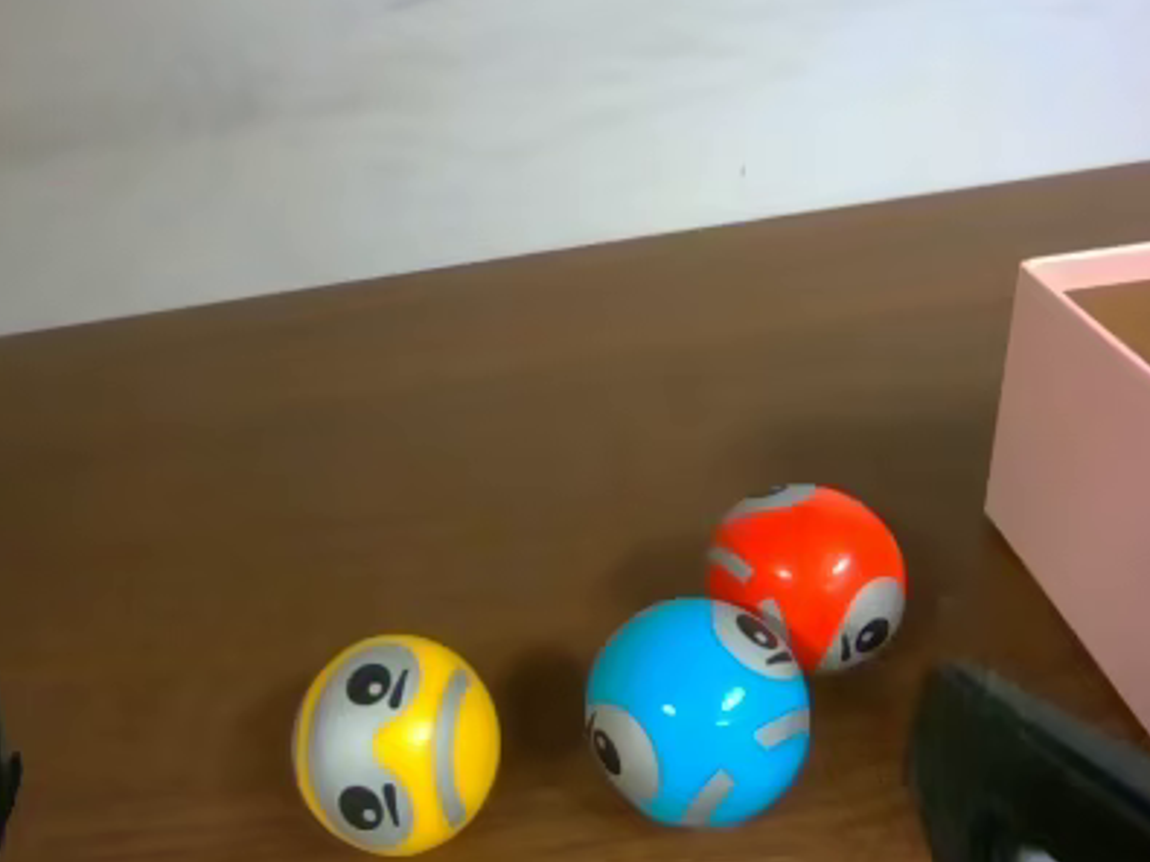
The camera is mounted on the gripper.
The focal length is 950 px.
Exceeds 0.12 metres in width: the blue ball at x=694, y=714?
Nope
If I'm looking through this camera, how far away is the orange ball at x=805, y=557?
Approximately 27.3 centimetres
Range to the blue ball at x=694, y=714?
Approximately 23.3 centimetres
